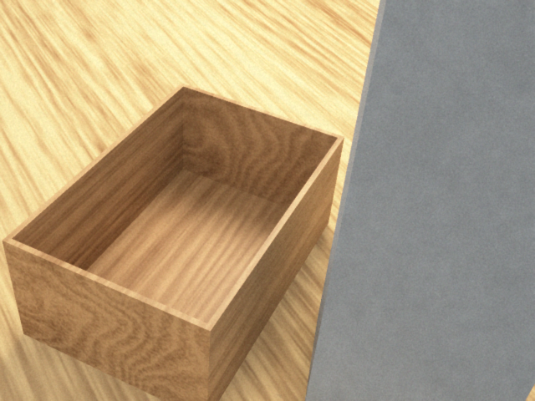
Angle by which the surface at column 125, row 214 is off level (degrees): 90
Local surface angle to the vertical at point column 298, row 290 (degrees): 90
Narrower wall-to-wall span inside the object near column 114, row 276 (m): 0.101
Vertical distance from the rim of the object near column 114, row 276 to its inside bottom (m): 0.064
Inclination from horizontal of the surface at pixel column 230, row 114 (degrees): 90
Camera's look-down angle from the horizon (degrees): 41
